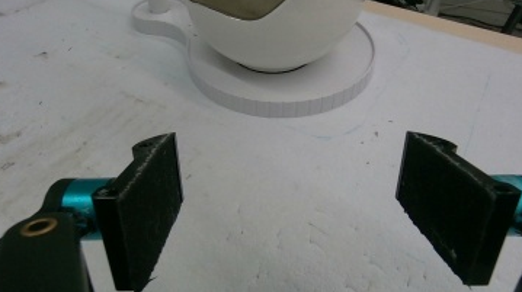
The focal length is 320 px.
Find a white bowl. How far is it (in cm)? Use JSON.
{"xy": [274, 37], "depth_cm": 20.6}
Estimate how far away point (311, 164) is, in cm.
21.1
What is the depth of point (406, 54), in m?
0.292
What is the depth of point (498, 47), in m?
0.302
